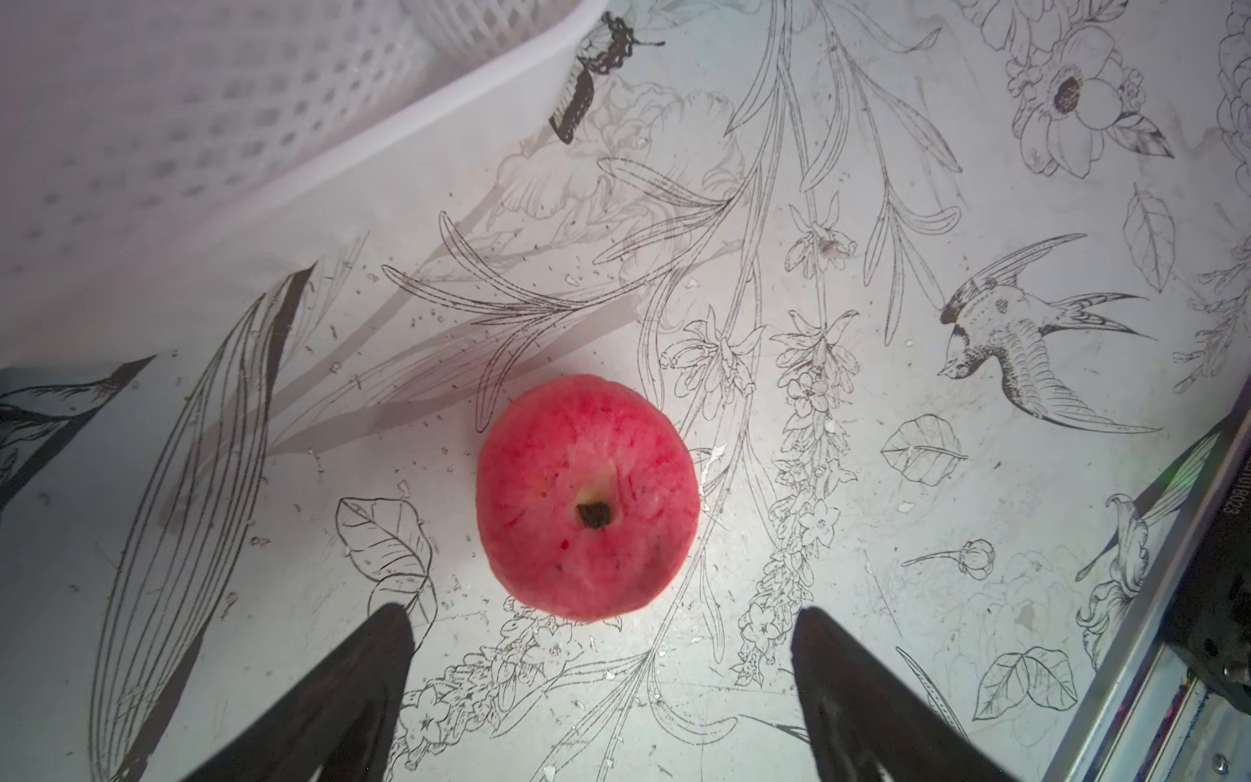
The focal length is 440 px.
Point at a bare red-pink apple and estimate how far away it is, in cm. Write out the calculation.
Pixel: (588, 487)
Edge pixels: (478, 524), (694, 470)
Size in the image = √((694 - 478)² + (524 - 470)²) = 223 px
Real size ≈ 6.3 cm
Distance from the camera = focal length · real size / size in the image = 440 · 6.3 / 223 = 12.4 cm
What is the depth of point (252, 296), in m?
0.17
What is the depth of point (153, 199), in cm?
10.3
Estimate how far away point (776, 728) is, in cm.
19.8
